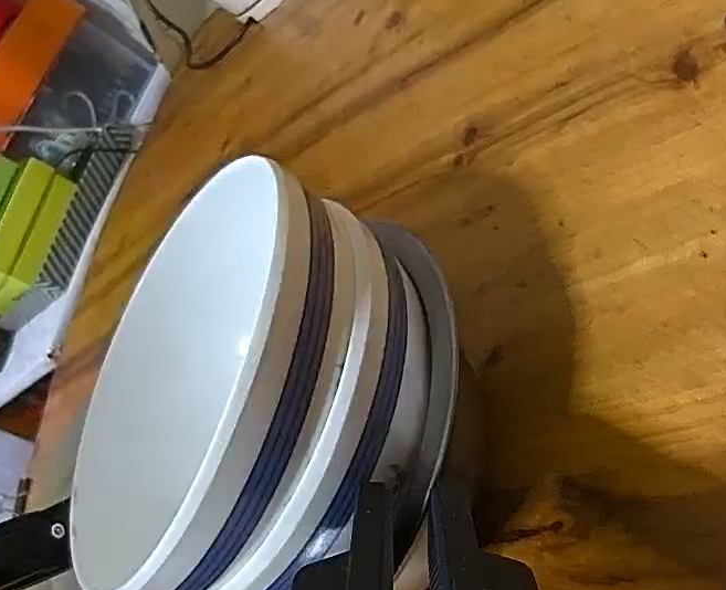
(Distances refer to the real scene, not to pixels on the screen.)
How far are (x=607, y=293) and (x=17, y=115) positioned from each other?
831 millimetres

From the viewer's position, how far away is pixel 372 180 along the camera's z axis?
11.43 inches

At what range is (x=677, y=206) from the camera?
0.540 ft

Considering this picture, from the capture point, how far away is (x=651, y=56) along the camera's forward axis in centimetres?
19.5

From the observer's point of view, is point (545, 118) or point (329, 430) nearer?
point (329, 430)

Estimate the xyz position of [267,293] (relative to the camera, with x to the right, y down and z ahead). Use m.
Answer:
(-0.016, 0.000, 0.115)

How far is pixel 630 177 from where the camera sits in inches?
7.15

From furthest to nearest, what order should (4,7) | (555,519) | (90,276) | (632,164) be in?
(4,7) > (90,276) > (632,164) > (555,519)

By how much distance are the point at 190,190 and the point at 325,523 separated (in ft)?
1.355

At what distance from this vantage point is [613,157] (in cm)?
19.0

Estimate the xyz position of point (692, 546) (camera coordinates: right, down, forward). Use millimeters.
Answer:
(69, 53, 124)

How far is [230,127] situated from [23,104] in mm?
468

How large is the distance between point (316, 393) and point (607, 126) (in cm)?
13.5

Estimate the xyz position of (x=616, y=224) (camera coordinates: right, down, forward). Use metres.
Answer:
(0.070, -0.020, 0.179)

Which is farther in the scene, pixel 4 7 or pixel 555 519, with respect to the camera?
pixel 4 7

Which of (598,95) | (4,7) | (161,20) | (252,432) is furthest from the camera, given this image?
(4,7)

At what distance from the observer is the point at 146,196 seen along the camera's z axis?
0.594 metres

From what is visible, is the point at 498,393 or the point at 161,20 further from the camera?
the point at 161,20

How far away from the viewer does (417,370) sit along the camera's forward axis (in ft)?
0.432

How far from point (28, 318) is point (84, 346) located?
1.203ft

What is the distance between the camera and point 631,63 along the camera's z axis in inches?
7.88

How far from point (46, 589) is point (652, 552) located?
32.6cm

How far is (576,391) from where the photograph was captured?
16.6 cm
